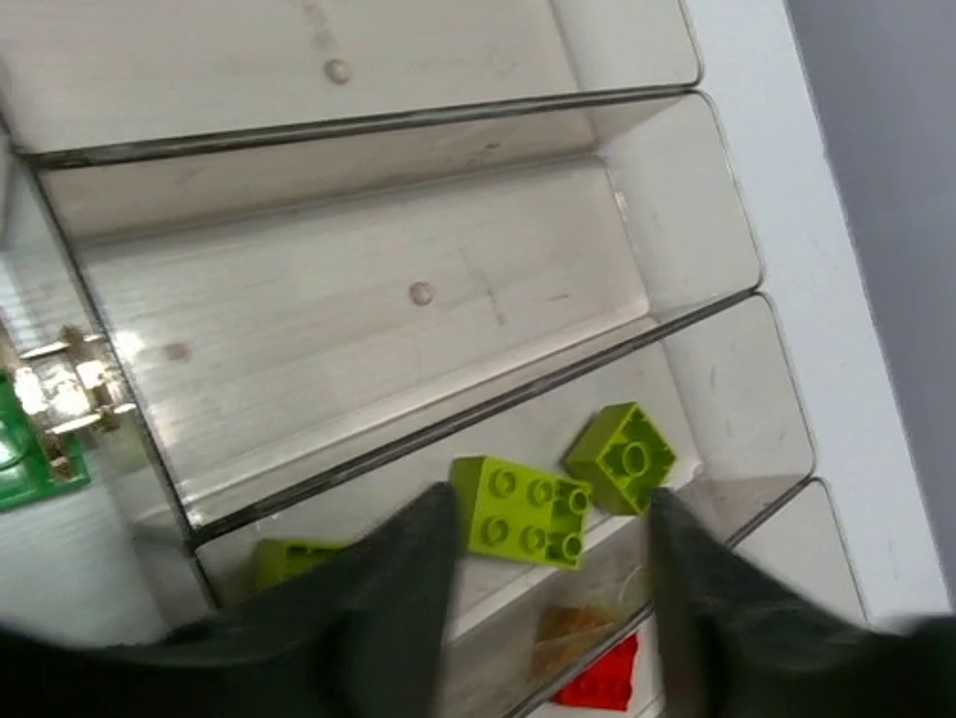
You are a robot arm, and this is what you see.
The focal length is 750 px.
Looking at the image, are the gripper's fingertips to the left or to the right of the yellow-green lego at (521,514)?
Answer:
right
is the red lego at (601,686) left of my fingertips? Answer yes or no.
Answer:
no
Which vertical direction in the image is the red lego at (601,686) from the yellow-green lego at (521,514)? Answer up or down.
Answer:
down
